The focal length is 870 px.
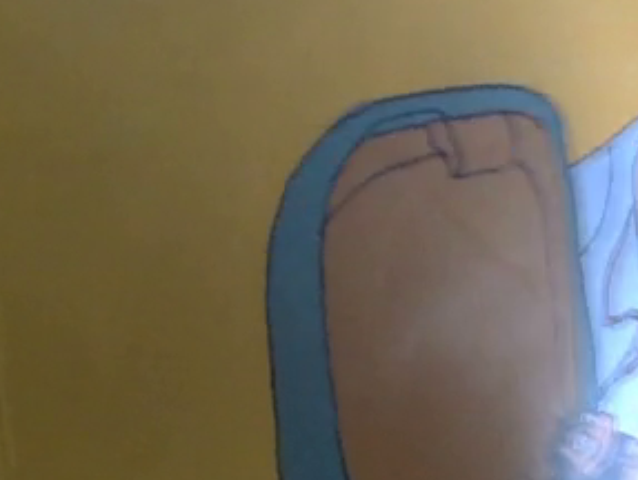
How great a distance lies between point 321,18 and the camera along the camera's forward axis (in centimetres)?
6.9

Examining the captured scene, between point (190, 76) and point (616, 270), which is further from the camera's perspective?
point (616, 270)

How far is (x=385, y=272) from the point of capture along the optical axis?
0.078 meters

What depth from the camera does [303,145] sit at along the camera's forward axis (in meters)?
0.071

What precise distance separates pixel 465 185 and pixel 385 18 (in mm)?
18

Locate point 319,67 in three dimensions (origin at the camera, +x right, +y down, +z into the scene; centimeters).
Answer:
(0.0, -1.4, 7.0)

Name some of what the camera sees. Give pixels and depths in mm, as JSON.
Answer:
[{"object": "cover", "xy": [258, 201], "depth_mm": 69}]

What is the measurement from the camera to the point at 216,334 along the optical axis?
2.70 inches

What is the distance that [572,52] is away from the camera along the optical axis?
0.084 meters

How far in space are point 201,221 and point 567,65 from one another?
0.041 meters

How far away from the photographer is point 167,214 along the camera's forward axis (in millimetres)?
64

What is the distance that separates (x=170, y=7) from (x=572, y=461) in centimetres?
6.7

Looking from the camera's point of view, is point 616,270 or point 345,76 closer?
point 345,76

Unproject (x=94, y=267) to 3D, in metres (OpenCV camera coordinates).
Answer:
(-0.016, 0.002, 0.061)

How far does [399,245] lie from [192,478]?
0.027 meters

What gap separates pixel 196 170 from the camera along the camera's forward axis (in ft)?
0.213

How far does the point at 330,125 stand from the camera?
0.072 metres
